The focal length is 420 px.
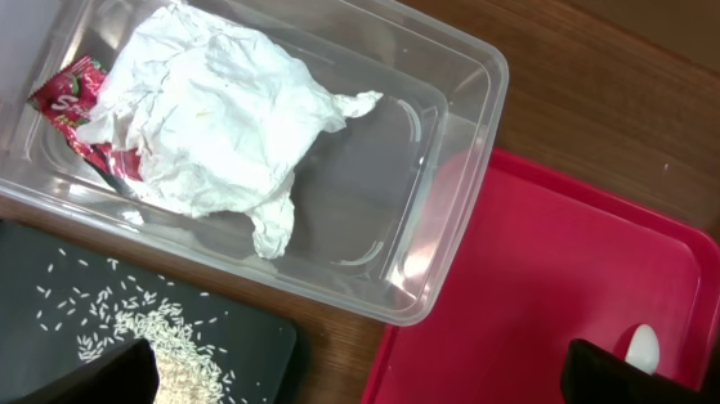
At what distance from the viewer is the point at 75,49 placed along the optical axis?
0.319m

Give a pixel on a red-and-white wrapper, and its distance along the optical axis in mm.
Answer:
(68,95), 302 mm

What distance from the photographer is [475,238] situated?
1.189ft

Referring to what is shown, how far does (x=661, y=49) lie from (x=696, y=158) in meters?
0.112

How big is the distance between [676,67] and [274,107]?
38.9 cm

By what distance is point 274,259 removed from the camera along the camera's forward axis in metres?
0.331

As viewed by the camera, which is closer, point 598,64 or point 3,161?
point 3,161

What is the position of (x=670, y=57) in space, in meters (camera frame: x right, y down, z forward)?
(0.302, -0.141, 0.405)

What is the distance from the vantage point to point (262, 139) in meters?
0.305

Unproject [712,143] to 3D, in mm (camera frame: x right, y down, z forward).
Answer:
(348, -58, 407)

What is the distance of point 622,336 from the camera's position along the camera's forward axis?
37.9 cm

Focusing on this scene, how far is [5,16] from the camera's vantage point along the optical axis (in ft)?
0.864

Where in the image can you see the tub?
(451,174)

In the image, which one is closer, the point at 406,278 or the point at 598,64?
the point at 406,278

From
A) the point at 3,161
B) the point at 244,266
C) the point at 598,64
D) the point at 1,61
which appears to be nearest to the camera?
the point at 244,266

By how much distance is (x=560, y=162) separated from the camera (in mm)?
382

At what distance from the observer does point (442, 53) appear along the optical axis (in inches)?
11.01

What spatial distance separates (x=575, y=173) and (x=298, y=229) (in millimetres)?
257

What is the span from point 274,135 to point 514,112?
0.216 meters
